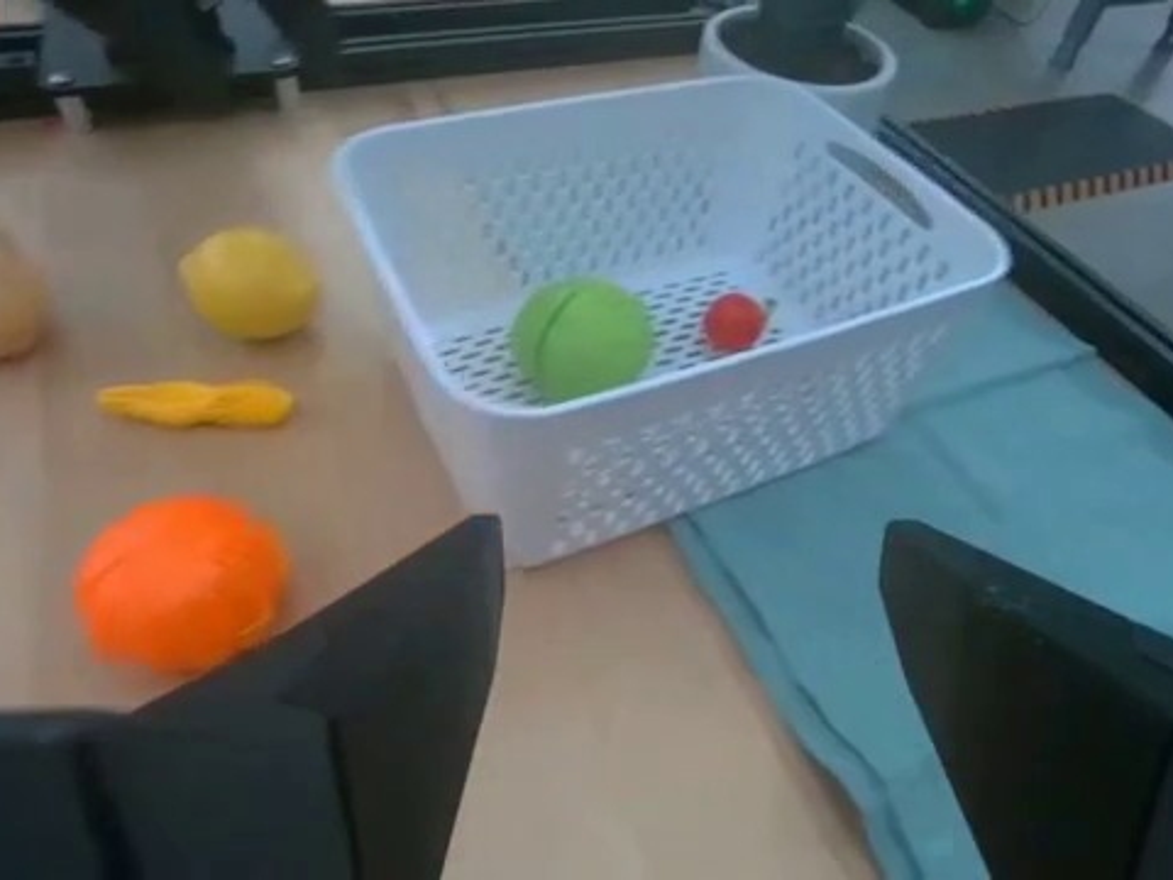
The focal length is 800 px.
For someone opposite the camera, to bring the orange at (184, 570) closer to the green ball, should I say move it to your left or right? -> left
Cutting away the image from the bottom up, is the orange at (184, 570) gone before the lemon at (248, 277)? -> yes
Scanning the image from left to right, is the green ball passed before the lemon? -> no
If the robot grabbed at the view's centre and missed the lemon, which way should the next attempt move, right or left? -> left
